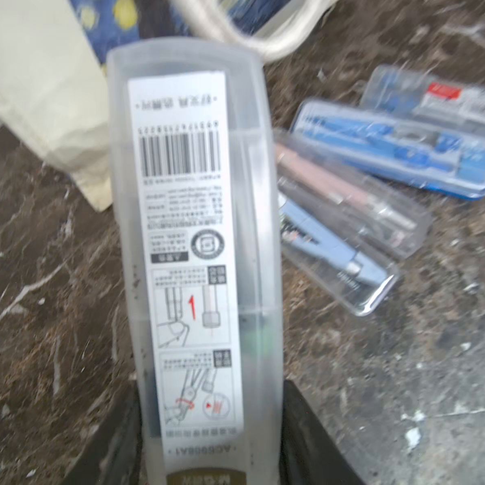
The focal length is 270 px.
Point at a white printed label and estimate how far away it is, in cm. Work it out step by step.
Pixel: (177, 105)
Opposite edges: (146, 275), (235, 269)
Size in the image = √((235 − 146)² + (275 − 269)²) = 89 px
True size ≈ 2.2 cm
Depth = focal length × true size ÷ size in the image = 270 × 2.2 ÷ 89 = 6.7 cm
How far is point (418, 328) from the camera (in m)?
0.191
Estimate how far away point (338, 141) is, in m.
0.235
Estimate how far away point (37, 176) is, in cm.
30.0
